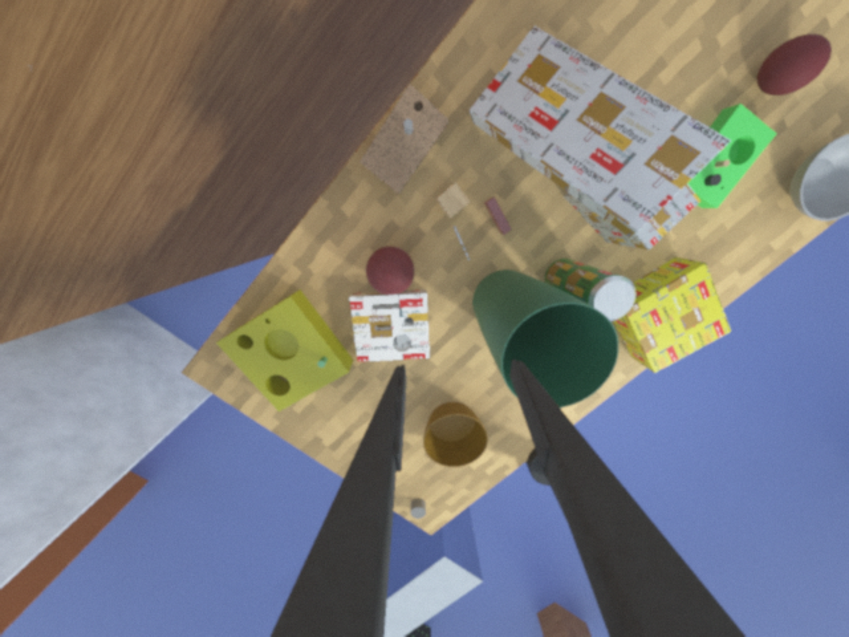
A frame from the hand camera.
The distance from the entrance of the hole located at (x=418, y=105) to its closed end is 1.2 centimeters.
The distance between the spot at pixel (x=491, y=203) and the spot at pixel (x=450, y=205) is 5.8 centimeters.
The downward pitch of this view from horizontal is 70°.
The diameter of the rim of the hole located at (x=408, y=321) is 1.5 centimeters.
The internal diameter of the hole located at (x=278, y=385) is 3.7 centimeters.
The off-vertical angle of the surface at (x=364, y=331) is 90°.
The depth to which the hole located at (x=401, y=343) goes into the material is 1.4 centimeters.
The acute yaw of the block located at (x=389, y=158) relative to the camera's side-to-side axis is 52°.
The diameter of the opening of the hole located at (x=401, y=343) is 2.9 centimeters.
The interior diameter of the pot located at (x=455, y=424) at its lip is 10.3 centimeters.
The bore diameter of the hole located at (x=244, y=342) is 2.3 centimeters.
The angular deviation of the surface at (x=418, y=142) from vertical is 90°.
